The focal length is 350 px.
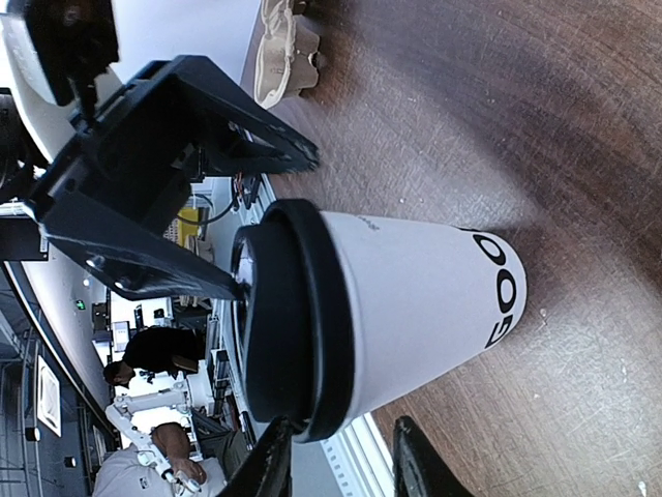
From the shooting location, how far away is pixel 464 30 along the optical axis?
171 millimetres

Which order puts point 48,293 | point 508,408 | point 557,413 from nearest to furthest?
point 557,413, point 508,408, point 48,293

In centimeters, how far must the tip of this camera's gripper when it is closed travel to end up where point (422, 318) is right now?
4.4

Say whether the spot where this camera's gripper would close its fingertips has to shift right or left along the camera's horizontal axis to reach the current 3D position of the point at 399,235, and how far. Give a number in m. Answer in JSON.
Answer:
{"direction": "right", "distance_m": 0.021}

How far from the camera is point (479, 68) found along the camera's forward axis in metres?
0.168

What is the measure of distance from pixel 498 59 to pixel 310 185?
0.765 feet

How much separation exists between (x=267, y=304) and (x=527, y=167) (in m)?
0.137

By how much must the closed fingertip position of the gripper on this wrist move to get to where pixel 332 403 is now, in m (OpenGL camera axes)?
(-0.003, 0.010, -0.001)

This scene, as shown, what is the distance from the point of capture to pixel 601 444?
11.2 centimetres

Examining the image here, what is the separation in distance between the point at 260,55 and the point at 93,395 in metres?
6.324

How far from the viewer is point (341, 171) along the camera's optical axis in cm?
30.2

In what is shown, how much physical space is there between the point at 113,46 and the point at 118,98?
4.0cm

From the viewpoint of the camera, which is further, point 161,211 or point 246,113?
point 161,211

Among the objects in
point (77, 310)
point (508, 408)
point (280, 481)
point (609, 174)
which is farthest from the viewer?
point (77, 310)

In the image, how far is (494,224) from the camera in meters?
0.171

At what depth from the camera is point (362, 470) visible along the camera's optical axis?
29.2 centimetres

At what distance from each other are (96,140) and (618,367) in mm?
241

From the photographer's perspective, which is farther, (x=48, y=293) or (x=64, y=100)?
(x=48, y=293)

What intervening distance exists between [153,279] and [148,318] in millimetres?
3854

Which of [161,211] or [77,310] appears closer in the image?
[161,211]

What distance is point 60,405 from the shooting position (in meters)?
3.596

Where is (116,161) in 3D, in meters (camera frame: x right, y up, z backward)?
(-0.094, 0.036, -0.128)

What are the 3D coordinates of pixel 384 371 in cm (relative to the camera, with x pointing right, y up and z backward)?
(1.4, -3.7, -10.0)

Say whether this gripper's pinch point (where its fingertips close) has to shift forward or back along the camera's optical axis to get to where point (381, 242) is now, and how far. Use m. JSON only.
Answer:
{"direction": "forward", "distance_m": 0.022}

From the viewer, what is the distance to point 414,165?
22.3 centimetres

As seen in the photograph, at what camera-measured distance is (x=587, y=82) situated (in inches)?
4.58

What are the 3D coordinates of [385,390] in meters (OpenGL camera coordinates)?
(0.016, -0.046, -0.105)
